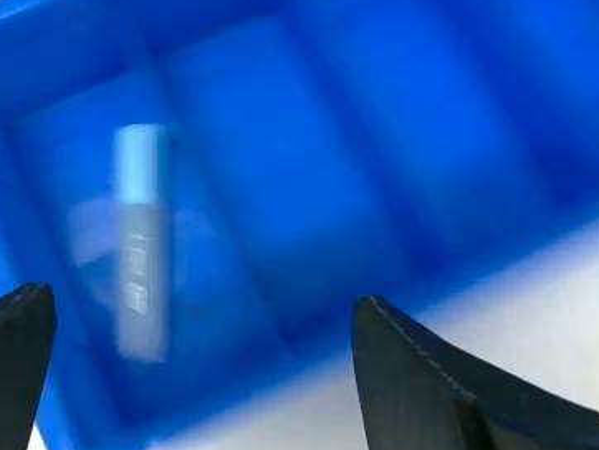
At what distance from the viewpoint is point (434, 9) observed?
38.3 cm

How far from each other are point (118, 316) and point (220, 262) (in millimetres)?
59

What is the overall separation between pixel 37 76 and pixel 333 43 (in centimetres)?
16.4

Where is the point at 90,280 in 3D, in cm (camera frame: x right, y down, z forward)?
(-10.7, 2.8, 32.2)

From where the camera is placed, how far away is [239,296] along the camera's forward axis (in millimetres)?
328

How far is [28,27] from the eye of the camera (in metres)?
0.284

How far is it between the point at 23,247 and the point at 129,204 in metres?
0.061

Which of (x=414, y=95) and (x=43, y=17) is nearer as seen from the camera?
(x=43, y=17)

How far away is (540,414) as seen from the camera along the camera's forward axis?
0.270 feet

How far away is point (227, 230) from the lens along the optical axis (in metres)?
0.337

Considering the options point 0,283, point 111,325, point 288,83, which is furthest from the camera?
point 288,83

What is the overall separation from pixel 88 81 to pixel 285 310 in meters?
0.164

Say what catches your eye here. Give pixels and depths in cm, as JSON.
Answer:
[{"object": "pale-blue stick", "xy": [138, 237], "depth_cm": 31.8}]

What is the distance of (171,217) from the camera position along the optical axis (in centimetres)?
33.4

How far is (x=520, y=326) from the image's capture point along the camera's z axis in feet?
1.125

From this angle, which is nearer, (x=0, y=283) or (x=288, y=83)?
(x=0, y=283)

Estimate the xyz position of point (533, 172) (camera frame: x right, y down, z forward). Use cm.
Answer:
(12.3, -2.7, 35.9)

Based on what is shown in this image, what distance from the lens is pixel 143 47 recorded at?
34.5 cm
